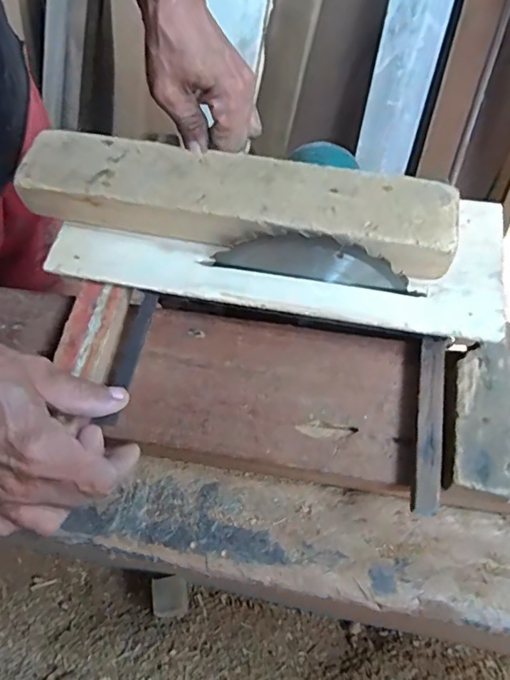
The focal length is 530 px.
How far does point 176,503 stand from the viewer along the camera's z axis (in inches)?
14.83

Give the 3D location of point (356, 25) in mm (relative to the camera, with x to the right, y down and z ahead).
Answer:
(198, -615, 1085)

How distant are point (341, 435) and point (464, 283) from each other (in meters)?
0.14

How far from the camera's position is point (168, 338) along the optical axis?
0.41m

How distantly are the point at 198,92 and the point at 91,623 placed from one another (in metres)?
0.61

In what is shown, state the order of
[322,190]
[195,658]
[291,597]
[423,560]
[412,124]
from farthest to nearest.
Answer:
1. [412,124]
2. [291,597]
3. [195,658]
4. [322,190]
5. [423,560]

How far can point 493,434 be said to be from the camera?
350 millimetres

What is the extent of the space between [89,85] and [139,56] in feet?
0.50

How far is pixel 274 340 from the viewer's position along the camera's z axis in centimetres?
40.6

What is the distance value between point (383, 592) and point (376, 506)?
5.6 cm

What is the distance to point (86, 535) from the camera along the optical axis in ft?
1.21

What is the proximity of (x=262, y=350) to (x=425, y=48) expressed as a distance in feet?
2.56

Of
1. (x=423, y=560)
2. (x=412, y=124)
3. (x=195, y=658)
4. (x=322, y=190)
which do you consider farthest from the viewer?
(x=412, y=124)

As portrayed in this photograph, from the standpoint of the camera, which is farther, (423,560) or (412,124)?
(412,124)

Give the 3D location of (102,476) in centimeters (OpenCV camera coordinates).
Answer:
(-9.0, 8.0, 31.0)

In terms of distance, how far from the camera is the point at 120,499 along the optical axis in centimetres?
37.7

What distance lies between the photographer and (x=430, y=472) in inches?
13.46

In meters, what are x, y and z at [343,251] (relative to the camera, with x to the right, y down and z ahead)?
(0.061, -0.060, 0.373)

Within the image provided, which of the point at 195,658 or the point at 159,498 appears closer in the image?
the point at 159,498

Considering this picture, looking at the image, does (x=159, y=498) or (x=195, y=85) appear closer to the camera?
(x=159, y=498)

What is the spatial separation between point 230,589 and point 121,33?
1.01 meters

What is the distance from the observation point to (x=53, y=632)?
63.3cm

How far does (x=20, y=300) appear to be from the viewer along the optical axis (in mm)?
425
